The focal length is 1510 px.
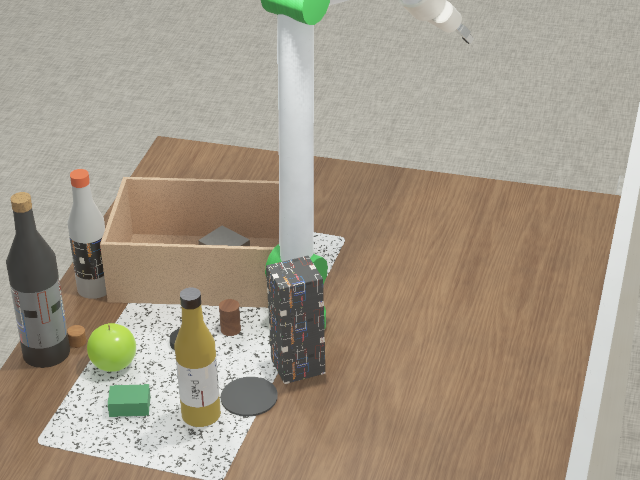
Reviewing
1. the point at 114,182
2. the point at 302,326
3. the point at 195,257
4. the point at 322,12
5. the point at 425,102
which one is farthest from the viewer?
the point at 425,102

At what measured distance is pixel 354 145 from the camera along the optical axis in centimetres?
427.9

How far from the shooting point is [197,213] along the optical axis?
264.1cm

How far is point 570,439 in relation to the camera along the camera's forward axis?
2.23 metres

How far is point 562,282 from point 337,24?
2479 mm

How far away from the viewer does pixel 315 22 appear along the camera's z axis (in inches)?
83.89

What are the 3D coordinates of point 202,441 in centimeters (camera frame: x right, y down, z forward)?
(-17.5, 30.0, 224.7)

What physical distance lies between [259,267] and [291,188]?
0.724 ft

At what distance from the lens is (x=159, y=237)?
266.9cm

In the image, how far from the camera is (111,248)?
2.46 m

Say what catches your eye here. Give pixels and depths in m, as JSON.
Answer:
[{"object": "block", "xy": [129, 400], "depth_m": 2.286}, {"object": "cylinder", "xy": [76, 336], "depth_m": 2.418}]

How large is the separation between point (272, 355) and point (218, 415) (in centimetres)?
15.0

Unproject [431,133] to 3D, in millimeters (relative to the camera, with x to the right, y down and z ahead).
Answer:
(320, -305, 4322)

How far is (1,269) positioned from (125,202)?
132.4 centimetres

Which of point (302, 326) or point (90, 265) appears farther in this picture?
point (90, 265)

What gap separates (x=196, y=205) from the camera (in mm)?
2631

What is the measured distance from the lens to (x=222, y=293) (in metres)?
2.49
